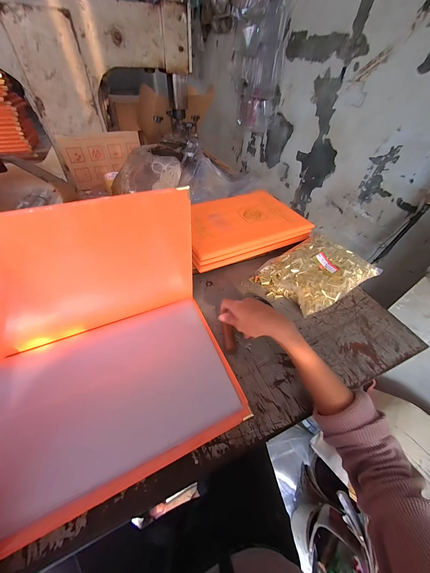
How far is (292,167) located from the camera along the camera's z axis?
4.179ft

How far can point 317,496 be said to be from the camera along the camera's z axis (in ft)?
2.471

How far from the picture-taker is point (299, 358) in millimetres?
286

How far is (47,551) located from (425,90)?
4.279 ft

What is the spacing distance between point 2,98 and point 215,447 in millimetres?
1460

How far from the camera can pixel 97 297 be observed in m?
0.383

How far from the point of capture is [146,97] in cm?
82.3

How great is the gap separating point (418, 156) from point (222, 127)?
5.901 ft

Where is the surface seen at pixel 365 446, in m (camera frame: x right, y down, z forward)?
(0.176, 0.186, 0.247)

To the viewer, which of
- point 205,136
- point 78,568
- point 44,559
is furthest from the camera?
point 205,136

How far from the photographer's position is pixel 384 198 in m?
0.847

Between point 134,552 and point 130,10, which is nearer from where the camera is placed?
point 134,552

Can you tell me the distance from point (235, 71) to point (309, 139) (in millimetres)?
703

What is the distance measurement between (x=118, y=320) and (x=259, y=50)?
1577 mm

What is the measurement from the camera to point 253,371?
0.359 metres

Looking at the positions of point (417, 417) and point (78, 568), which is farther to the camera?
point (417, 417)

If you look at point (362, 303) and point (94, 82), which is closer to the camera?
point (362, 303)

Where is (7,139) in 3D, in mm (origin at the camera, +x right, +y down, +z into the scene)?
(-892, -633, 908)

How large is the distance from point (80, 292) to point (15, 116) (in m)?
1.127

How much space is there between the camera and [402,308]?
2.210 ft

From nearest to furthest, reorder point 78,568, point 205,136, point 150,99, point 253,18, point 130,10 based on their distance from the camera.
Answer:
point 78,568 < point 130,10 < point 150,99 < point 253,18 < point 205,136

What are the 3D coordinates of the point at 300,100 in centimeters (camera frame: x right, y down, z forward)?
(44.9, -97.1, 110.6)

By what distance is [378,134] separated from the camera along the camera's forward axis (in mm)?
816
